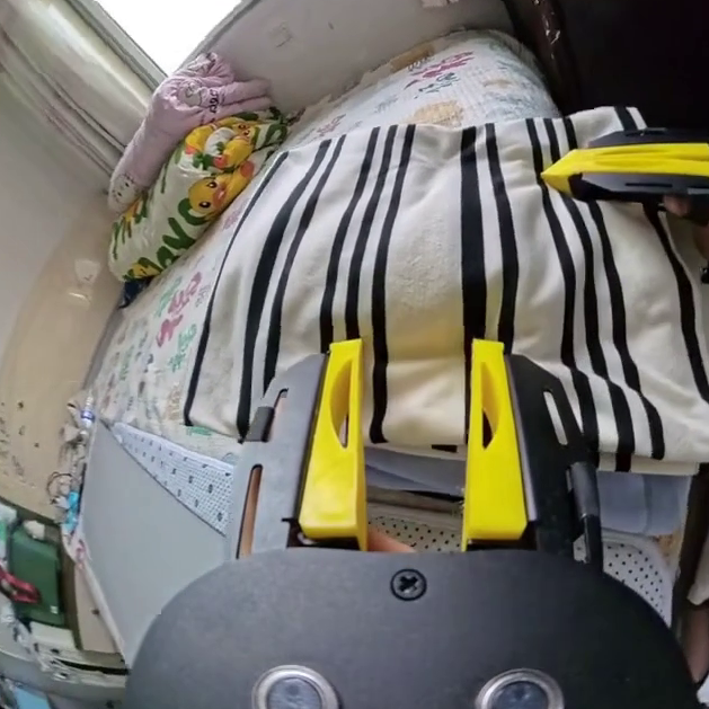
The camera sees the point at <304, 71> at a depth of 46.2 inches.
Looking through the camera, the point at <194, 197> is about 42.8 inches away.
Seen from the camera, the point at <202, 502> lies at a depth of 18.0 inches.
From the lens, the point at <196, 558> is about 15.9 inches away.
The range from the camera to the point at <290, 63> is 44.9 inches.
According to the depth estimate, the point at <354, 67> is 43.6 inches from the camera.
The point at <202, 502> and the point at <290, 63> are 69.6 inches apart.
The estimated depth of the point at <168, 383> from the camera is 29.3 inches.
